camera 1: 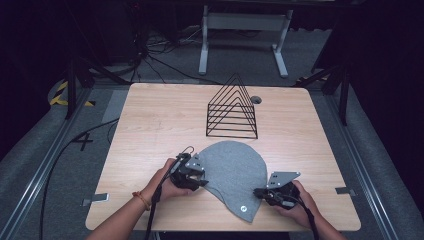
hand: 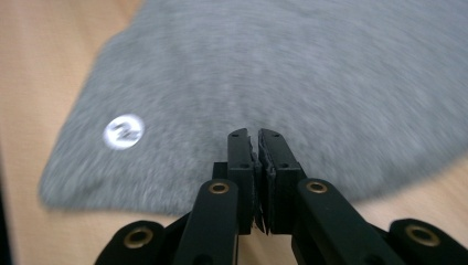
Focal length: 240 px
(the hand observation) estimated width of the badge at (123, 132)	20 mm
